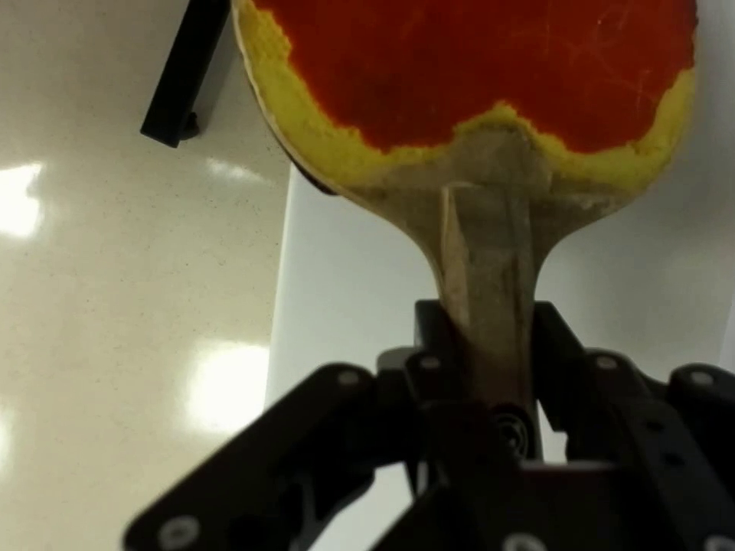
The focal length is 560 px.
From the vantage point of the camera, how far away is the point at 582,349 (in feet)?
0.445

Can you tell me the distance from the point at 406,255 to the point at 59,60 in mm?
1236

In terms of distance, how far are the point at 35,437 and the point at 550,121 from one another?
4.552 feet

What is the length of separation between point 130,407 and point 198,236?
39.6 cm

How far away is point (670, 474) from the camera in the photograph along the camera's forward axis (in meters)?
0.084

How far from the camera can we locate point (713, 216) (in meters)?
0.226

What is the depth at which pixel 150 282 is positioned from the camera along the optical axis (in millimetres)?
1191

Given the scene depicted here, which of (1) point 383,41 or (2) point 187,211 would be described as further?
(2) point 187,211

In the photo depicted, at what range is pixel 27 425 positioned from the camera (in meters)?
1.237

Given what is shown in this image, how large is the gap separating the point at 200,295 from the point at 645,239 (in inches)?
41.64

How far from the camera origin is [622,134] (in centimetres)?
15.0

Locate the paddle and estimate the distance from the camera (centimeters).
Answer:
[484, 69], 14.7 centimeters

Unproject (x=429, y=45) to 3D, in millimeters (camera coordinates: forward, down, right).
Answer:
(146, -60, 16)

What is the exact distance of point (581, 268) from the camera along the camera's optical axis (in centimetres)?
23.4

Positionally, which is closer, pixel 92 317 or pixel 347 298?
pixel 347 298

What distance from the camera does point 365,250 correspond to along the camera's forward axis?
0.750ft

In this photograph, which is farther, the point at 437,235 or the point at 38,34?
the point at 38,34

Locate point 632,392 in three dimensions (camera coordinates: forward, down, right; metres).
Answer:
(0.114, 0.024, 0.054)
